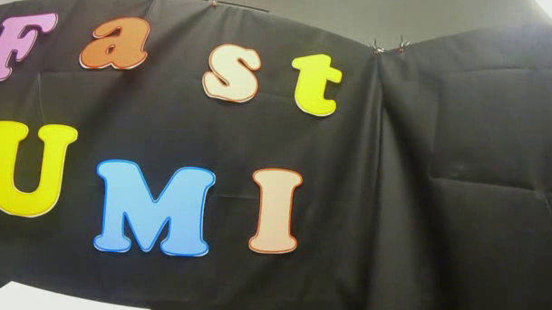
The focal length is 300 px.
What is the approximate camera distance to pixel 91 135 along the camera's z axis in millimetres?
706

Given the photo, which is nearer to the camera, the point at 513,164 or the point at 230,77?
the point at 513,164

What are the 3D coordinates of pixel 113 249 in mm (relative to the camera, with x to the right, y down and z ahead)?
(-450, 277, 666)

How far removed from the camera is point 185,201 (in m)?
0.770

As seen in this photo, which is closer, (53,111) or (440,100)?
(53,111)

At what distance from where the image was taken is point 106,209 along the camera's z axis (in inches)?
26.89

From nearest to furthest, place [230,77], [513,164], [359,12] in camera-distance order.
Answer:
[513,164], [230,77], [359,12]

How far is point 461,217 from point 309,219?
0.470 metres

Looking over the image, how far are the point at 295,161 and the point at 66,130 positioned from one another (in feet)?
2.356

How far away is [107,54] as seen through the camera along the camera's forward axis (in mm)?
761

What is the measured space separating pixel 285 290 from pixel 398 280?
35.1 cm

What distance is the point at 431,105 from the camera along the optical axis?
0.850 m

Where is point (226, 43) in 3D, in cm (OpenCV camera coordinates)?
(-16.9, -44.6, 93.0)

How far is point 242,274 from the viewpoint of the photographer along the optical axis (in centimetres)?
77.8

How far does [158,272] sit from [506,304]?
0.927m

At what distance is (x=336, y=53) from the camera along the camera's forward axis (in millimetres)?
1099

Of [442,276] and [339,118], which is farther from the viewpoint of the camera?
[339,118]

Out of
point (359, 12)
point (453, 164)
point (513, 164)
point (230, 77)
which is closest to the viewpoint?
point (513, 164)

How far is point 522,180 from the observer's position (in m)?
0.527

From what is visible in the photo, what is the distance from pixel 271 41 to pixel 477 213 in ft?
3.019

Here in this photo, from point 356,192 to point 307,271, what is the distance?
341 mm

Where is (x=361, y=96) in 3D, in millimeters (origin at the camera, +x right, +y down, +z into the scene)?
(326, -265, 1076)

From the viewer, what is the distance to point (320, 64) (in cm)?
105.0
